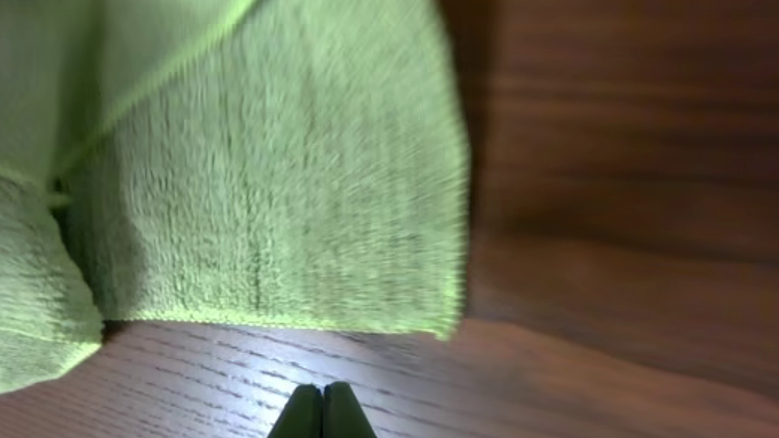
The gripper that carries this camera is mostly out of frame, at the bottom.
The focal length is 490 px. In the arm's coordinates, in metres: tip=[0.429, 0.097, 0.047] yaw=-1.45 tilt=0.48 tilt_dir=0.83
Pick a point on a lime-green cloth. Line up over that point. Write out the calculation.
Lime-green cloth: at (222, 109)
Going straight down, the gripper lands at: (378, 346)
Offset right in the picture ≈ -0.051 m
Offset up in the picture ≈ 0.073 m
Picture right, in the arm's axes = (cos(yaw), sin(yaw)) = (cos(-1.45), sin(-1.45)) = (0.121, -0.993)
Picture up, in the arm's axes = (-sin(yaw), cos(yaw)) = (0.993, 0.121)
Move = offset right × picture right + offset up × picture up = -0.051 × (0.121, -0.993) + 0.073 × (0.993, 0.121) = (0.066, 0.059) m
New position = tip + move = (0.429, 0.097) + (0.066, 0.059) = (0.495, 0.156) m
Length of the move = √(0.066² + 0.059²) = 0.089 m
Lined up to begin with (within 0.02 m)? 0.089 ≥ 0.02, so no
